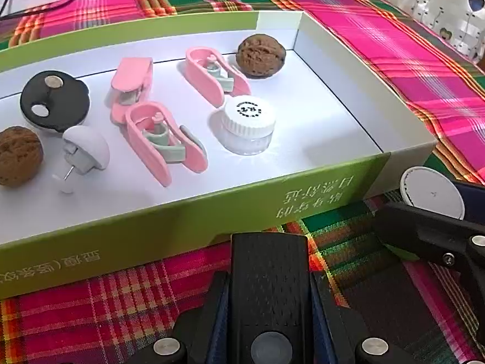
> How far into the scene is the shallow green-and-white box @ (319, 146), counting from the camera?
About 18.7 cm.
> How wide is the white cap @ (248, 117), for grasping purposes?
Somewhere near 2.7 cm.
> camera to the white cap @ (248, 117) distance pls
I'd say 16.2 cm.
